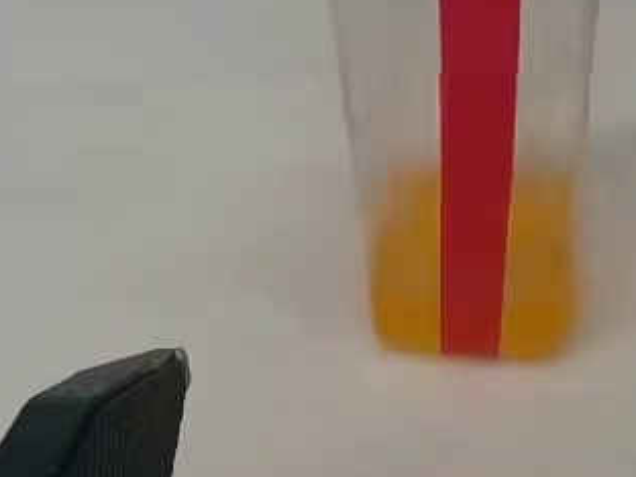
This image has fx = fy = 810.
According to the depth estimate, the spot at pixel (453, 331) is 6.4 inches from the camera.
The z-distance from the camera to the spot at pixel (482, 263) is 6.1 inches.
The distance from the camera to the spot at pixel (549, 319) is 6.3 inches.
